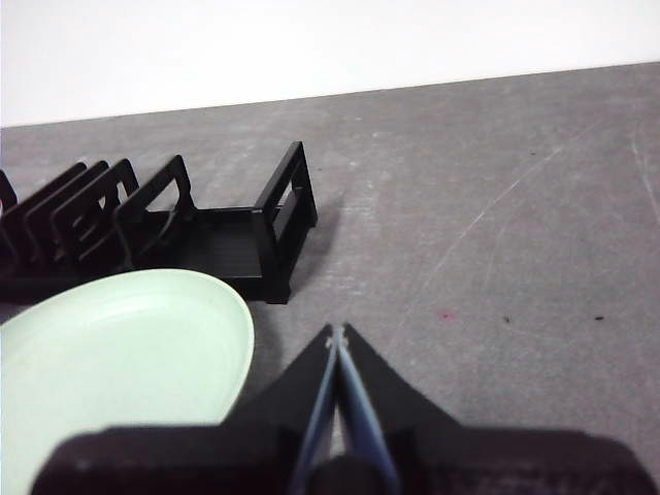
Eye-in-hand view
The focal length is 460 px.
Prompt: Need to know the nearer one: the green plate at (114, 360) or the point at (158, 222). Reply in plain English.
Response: The green plate at (114, 360), by the look of it.

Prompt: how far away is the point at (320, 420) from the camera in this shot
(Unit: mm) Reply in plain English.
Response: The camera is 93 millimetres from the point at (320, 420).

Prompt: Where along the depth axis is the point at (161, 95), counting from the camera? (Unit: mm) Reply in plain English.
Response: 822 millimetres or so.

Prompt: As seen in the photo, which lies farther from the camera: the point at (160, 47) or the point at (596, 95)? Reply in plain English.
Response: Probably the point at (160, 47).

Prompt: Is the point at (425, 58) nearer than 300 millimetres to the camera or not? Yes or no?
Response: No.

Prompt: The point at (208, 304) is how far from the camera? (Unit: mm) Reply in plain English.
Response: Looks like 327 millimetres.

